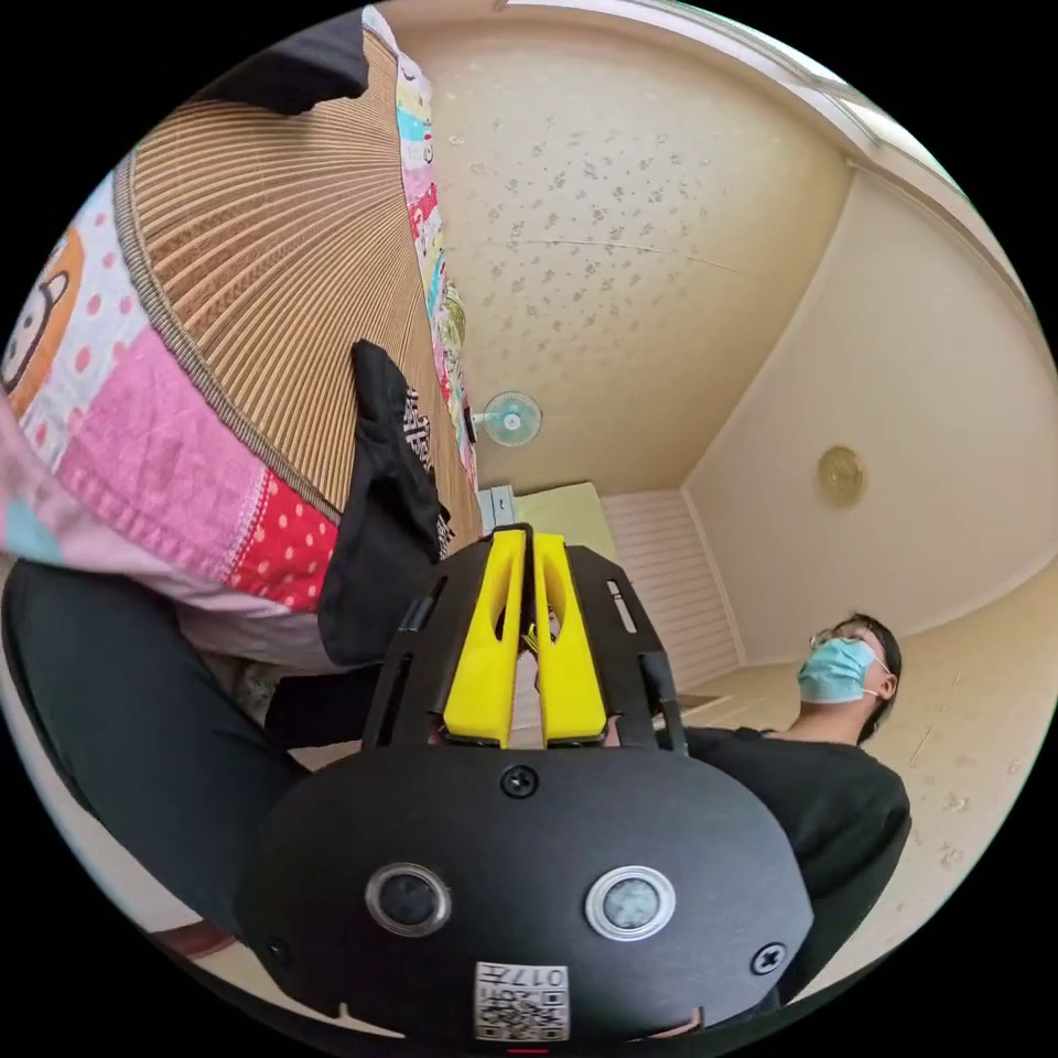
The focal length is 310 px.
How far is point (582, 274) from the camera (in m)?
1.335
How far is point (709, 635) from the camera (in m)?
2.978
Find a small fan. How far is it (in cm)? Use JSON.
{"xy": [513, 420], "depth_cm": 189.4}
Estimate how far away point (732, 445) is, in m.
2.562
